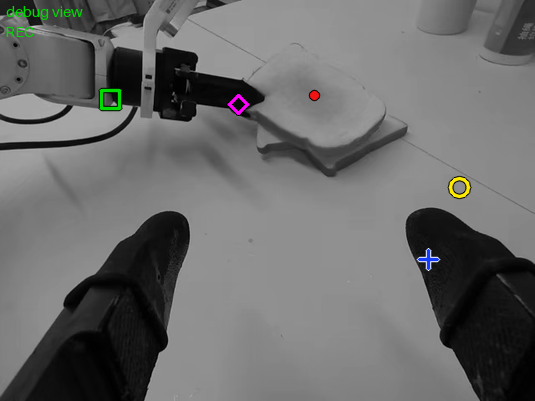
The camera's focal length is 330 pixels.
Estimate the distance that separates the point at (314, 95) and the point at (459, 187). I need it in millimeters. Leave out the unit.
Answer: 163
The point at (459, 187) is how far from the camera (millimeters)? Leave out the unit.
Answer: 289
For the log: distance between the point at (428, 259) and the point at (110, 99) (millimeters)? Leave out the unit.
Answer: 293
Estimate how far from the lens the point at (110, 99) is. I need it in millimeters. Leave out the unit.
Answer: 292
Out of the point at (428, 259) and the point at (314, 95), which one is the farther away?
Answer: point at (314, 95)
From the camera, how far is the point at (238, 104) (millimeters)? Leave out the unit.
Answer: 316
